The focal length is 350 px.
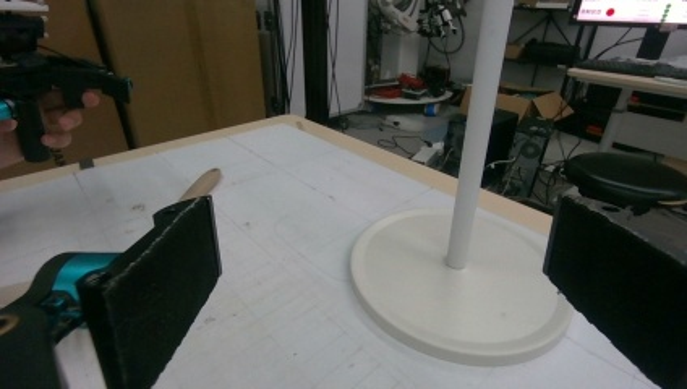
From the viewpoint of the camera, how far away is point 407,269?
336 millimetres

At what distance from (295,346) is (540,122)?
1874 mm

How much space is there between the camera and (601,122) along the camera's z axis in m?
2.40

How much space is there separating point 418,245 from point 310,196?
17.8 cm

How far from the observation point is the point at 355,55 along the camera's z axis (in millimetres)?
2826

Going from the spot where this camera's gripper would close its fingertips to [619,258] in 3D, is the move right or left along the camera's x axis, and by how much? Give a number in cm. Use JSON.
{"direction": "right", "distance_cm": 4.3}

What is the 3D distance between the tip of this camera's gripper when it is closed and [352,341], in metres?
0.20

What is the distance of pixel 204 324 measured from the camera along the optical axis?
0.29 meters

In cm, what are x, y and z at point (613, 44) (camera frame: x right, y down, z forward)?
(192.7, -106.6, 249.5)

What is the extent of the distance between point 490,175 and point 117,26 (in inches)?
76.35

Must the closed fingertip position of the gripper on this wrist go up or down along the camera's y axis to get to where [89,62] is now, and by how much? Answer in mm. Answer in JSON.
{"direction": "up", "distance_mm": 154}

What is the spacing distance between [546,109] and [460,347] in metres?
2.57

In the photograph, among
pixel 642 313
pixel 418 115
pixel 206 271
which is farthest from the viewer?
pixel 418 115

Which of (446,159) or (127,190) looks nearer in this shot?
(127,190)

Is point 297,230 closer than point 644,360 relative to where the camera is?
No

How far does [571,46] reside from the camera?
2704 mm

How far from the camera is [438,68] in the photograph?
131.02 inches

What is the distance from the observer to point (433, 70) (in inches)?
131.40

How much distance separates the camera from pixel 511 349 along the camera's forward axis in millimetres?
258

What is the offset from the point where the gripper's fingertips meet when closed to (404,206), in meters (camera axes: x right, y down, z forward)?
(0.071, 0.010, 0.350)

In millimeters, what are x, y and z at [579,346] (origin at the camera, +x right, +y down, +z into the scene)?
(185, 119, 274)

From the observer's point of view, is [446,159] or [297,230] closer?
[297,230]

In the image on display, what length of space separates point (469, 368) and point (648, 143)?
1.98m

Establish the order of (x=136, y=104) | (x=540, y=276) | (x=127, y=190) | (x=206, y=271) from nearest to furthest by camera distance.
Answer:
1. (x=206, y=271)
2. (x=540, y=276)
3. (x=127, y=190)
4. (x=136, y=104)

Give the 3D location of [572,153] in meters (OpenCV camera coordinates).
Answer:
(1.513, -0.268, 2.308)

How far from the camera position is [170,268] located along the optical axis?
0.07 m

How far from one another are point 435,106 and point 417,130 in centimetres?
50.1
